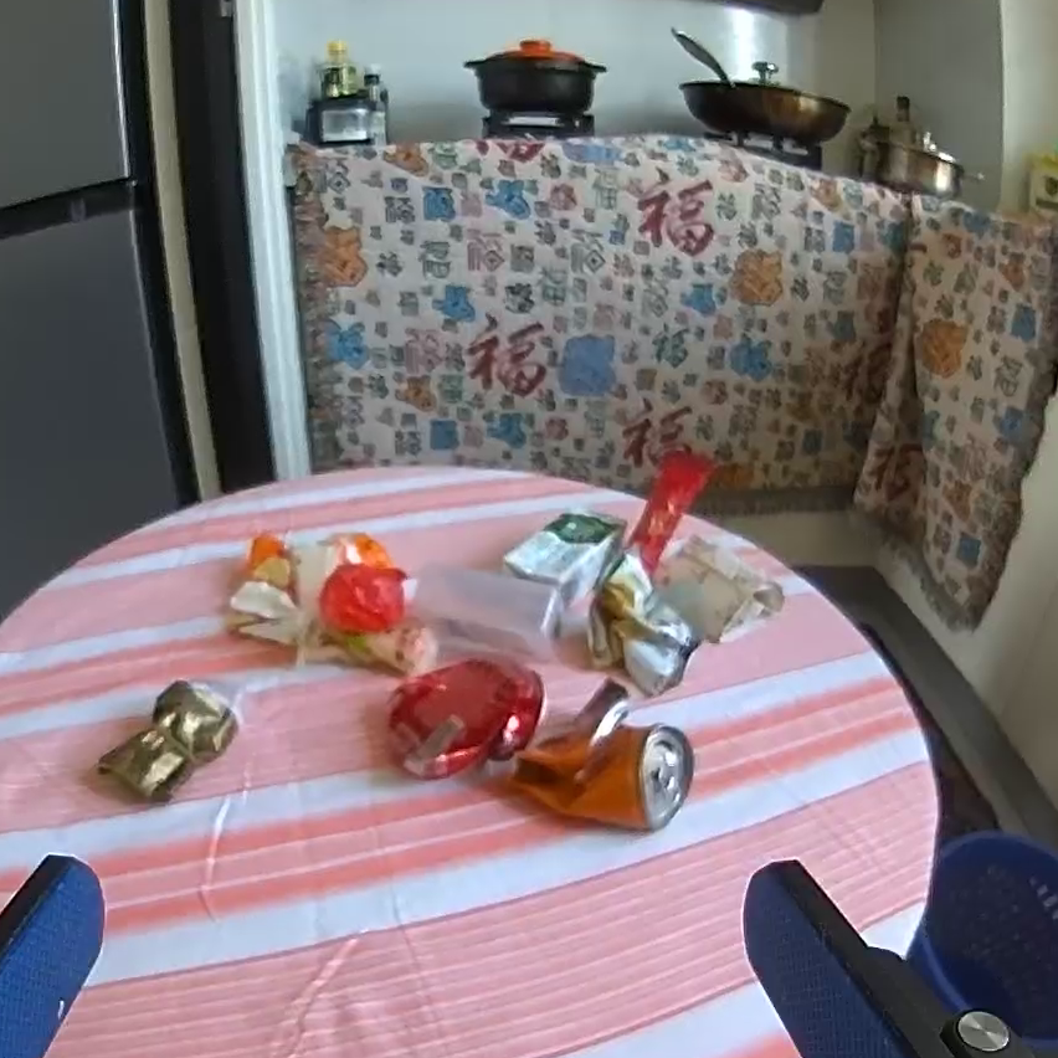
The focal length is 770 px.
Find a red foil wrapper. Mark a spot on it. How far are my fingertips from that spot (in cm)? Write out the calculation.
Where the fingertips would meet: at (419, 846), depth ≈ 13.1 cm
Red foil wrapper: at (463, 709), depth ≈ 40.0 cm
Ahead = object depth − fingertip depth = 40.0 − 13.1 = 26.9 cm
Right of the fingertips ≈ 2.3 cm
Down from the fingertips ≈ -0.2 cm
Total distance = √(ahead² + right² + down²) = √(26.9² + 2.3² + (-0.2)²) = 27.0 cm
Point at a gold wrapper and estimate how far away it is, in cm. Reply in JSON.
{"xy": [168, 743], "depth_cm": 41.2}
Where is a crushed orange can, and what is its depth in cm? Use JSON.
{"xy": [606, 775], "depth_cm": 36.8}
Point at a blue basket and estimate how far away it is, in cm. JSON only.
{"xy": [1022, 949], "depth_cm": 58.6}
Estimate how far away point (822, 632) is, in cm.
53.0
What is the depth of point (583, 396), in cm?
111.4
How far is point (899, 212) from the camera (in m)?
0.893
